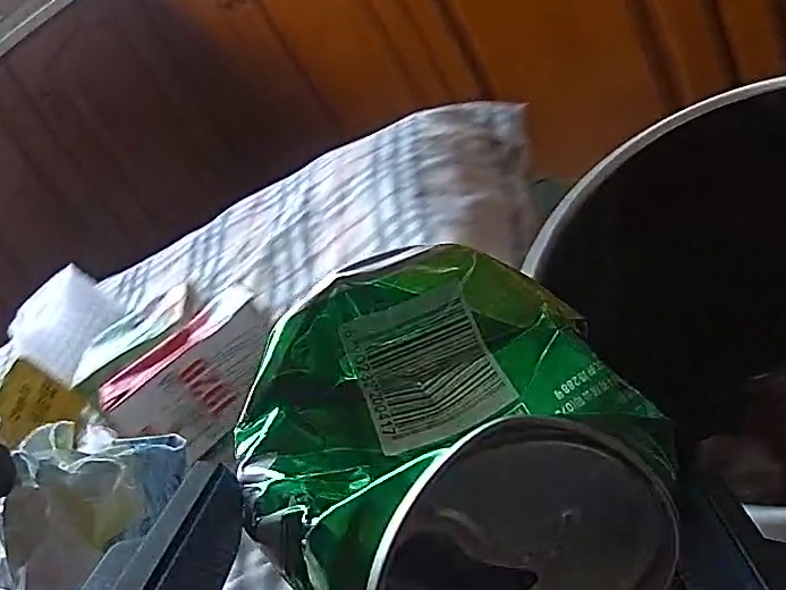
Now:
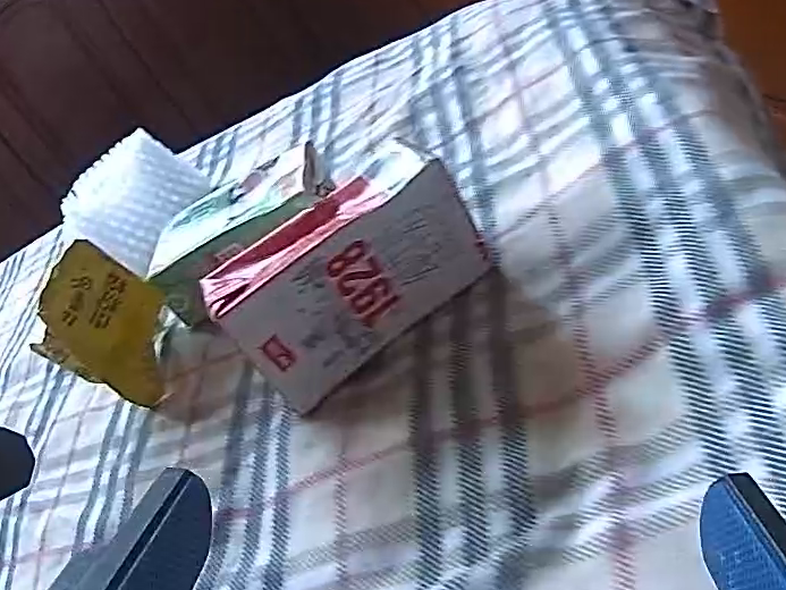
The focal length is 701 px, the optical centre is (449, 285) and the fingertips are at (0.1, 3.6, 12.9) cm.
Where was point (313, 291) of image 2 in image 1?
[173, 393]
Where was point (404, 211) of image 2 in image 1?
[232, 336]
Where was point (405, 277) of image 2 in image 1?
[237, 383]
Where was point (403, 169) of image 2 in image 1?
[230, 306]
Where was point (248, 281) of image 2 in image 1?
[131, 387]
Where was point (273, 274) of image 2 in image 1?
[146, 381]
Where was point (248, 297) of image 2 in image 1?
[129, 398]
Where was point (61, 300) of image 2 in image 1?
[9, 402]
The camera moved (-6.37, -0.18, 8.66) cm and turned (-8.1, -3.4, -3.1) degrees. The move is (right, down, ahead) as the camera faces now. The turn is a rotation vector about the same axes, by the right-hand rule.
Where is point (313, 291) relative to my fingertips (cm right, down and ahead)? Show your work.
Same point in image 1: (173, 393)
Lens distortion: too large to triangulate
Estimated depth ≈ 20.8 cm
Right of the camera = (x - centre x) × depth / focal length = (313 - 449) × 20.8 / 701 = -4.0 cm
Down from the camera = (y - centre y) × depth / focal length = (291 - 285) × 20.8 / 701 = 0.2 cm
From the fingertips = (right, down, depth) - fingertips = (-4.0, 0.2, 20.8) - (0.1, 3.6, 12.9) = (-4.1, -3.4, 7.9) cm
Between the fingers? no
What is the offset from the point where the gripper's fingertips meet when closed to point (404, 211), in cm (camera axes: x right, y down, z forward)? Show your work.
Same point in image 1: (232, 336)
Lens distortion: too large to triangulate
Estimated depth ≈ 21.2 cm
Right of the camera = (x - centre x) × depth / focal length = (404 - 449) × 21.2 / 701 = -1.4 cm
Down from the camera = (y - centre y) × depth / focal length = (211 - 285) × 21.2 / 701 = -2.2 cm
From the fingertips = (right, down, depth) - fingertips = (-1.4, -2.2, 21.2) - (0.1, 3.6, 12.9) = (-1.5, -5.8, 8.3) cm
Between the fingers? no
